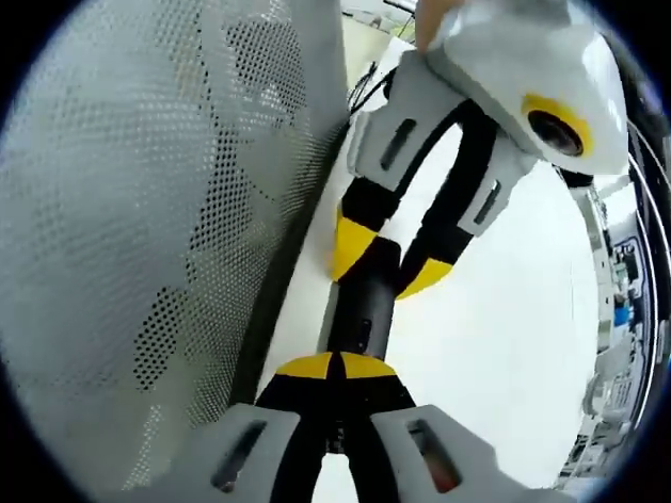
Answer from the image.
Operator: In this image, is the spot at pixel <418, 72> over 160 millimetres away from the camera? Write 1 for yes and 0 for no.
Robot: 0
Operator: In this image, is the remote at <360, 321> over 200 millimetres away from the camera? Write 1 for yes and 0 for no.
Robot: 0
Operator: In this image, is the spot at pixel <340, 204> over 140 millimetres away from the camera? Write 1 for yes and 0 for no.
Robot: 0
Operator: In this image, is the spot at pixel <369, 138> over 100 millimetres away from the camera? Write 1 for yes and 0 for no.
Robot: 0
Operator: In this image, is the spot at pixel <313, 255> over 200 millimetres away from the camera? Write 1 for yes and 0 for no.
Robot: 0
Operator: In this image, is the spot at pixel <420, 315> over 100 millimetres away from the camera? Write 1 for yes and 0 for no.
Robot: 1
